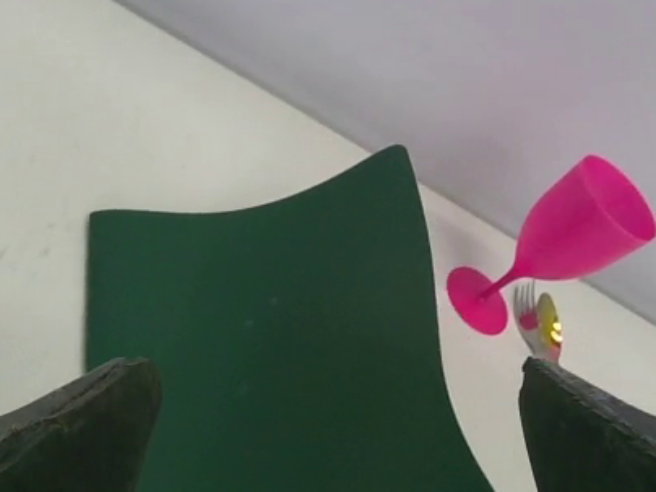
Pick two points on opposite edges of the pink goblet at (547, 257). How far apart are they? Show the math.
True size: about 18.1 cm
Edges: (467, 324), (633, 186)
Size in the image = sqrt((633 - 467)^2 + (324 - 186)^2) = 216 px
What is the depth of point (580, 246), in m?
0.489
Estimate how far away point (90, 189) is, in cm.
43.7
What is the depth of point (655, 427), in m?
0.098
